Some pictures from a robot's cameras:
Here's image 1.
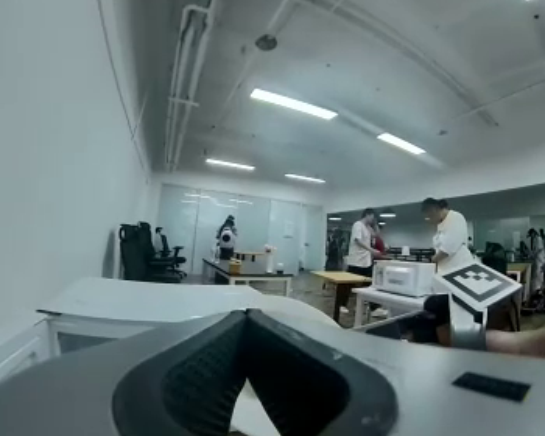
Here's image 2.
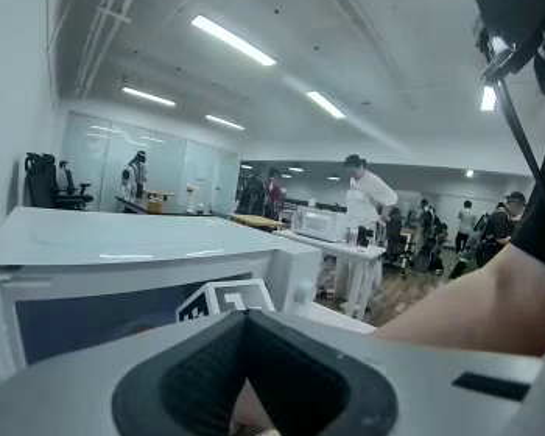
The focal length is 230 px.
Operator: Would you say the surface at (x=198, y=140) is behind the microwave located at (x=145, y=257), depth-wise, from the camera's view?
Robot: Yes
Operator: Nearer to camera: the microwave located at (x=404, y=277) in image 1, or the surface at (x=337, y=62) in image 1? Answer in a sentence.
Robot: The microwave located at (x=404, y=277) in image 1 is nearer.
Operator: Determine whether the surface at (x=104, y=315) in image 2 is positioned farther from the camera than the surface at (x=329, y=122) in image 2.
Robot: No
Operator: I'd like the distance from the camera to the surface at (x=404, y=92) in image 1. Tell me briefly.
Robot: Somewhere near 3.29 m.
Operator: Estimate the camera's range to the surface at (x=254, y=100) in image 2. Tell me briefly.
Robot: Roughly 5.34 m from the viewpoint.
